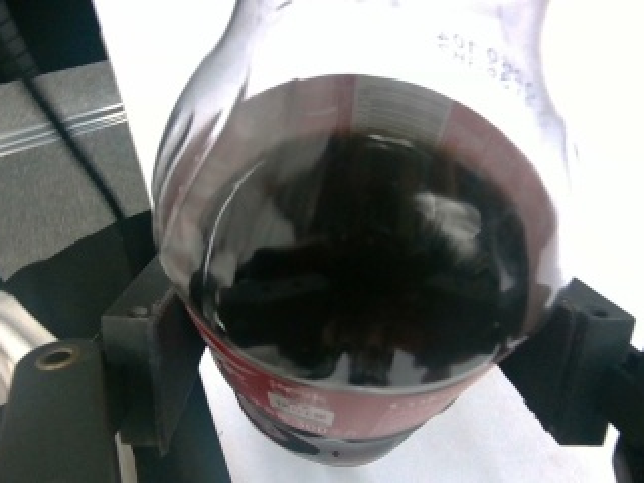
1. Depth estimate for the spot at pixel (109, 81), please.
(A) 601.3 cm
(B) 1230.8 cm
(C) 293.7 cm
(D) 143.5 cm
(D)
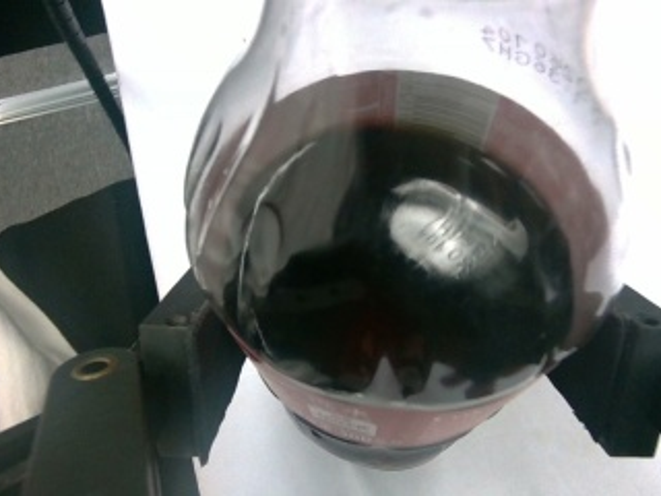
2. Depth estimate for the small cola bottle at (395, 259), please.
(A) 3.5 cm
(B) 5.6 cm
(B)
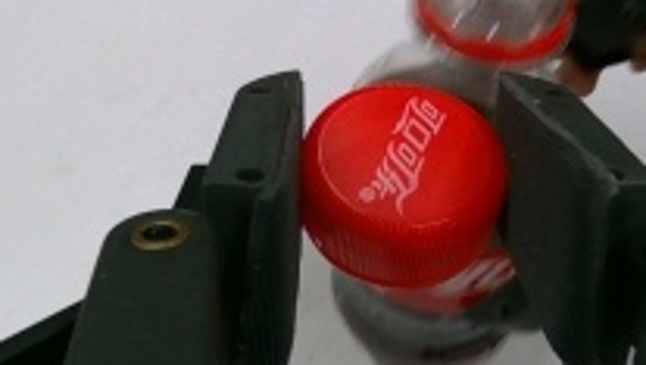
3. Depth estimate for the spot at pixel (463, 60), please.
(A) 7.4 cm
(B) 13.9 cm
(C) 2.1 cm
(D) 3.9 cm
(B)
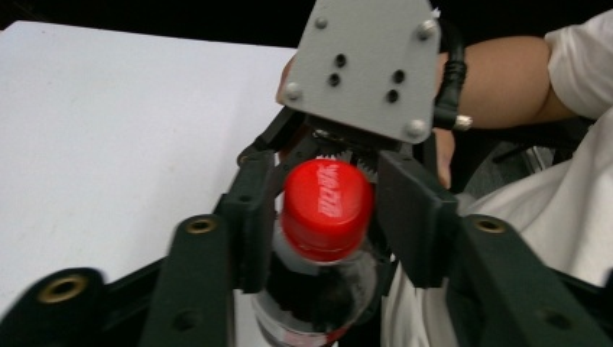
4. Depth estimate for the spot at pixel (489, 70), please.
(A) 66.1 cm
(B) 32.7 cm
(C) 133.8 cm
(B)
